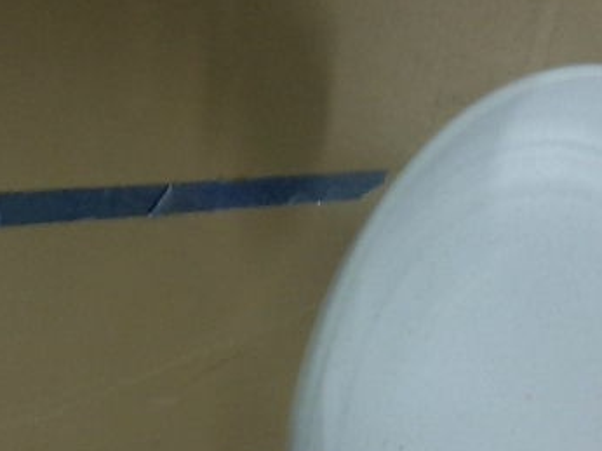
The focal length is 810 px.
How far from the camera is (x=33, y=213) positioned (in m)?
0.22

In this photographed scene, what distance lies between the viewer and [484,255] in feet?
0.66

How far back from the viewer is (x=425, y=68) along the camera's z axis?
0.27m

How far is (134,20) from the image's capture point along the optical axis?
0.692 feet

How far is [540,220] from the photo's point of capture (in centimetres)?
20.3

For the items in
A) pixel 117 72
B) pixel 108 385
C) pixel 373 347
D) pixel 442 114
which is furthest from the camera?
pixel 442 114

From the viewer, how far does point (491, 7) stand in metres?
0.27

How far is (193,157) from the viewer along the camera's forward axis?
9.29 inches

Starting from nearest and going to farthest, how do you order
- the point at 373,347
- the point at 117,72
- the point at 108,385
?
1. the point at 373,347
2. the point at 117,72
3. the point at 108,385

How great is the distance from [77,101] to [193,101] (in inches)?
1.35

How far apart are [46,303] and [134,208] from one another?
38mm

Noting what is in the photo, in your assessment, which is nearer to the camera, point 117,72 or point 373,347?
point 373,347

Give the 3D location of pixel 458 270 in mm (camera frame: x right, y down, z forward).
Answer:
(37, 11, 198)

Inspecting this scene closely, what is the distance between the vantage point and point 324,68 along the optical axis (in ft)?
0.81

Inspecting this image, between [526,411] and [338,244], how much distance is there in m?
0.09

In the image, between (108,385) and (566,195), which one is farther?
(108,385)

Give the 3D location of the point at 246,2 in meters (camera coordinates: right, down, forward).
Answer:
(-0.015, -0.062, 0.226)

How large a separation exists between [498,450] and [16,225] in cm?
14.0

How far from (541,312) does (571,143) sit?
0.139 feet

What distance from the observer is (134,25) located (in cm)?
21.1

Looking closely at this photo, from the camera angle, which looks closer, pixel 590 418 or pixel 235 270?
pixel 590 418

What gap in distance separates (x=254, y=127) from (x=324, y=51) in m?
0.03

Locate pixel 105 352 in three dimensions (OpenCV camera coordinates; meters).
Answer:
(-0.061, 0.040, 0.247)
